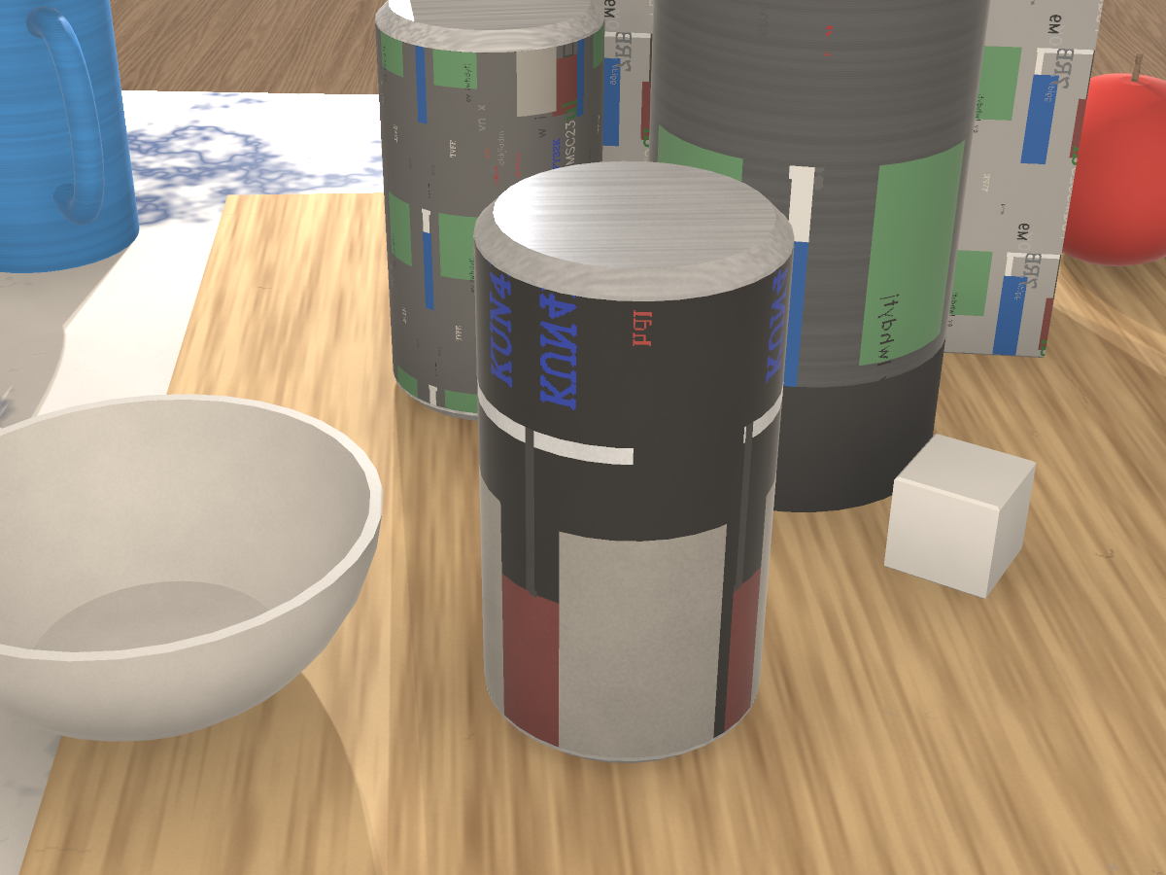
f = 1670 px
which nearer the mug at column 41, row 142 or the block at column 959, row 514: block
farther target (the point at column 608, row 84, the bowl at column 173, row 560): point at column 608, row 84
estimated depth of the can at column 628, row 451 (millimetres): 333
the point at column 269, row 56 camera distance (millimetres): 3069
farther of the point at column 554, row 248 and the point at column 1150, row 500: point at column 1150, row 500
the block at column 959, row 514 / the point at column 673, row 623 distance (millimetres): 107
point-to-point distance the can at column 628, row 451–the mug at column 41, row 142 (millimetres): 344
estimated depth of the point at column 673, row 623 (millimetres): 356
